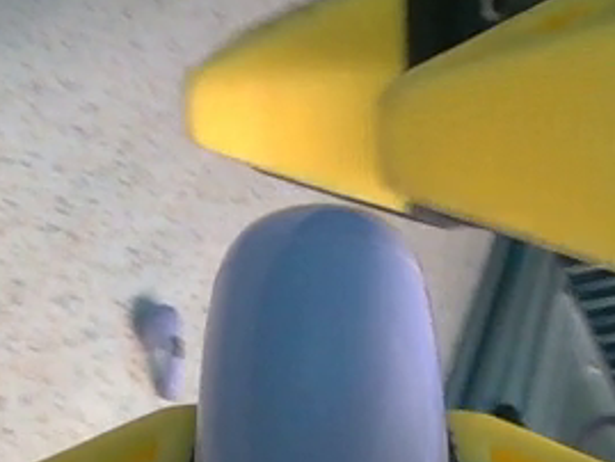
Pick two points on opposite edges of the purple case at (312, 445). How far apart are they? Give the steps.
Real size ≈ 2.0 cm
Opposite edges: (195, 445), (449, 445)
Size in the image = 449 − 195 = 254 px
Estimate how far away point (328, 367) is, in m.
0.066
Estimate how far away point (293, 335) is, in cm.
6.8
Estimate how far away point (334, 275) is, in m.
0.072
